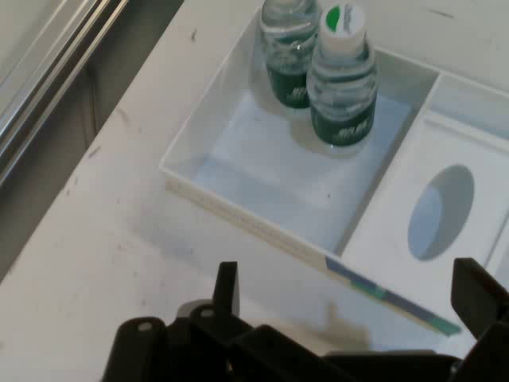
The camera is 0.472 m above the tabletop.
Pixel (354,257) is 0.072 m above the tabletop.
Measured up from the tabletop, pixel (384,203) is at 0.072 m.
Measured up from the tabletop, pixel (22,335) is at 0.000 m.
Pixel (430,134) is 0.073 m above the tabletop.
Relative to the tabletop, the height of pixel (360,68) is 0.151 m.
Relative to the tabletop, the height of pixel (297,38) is 0.135 m.
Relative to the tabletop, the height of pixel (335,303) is 0.000 m.
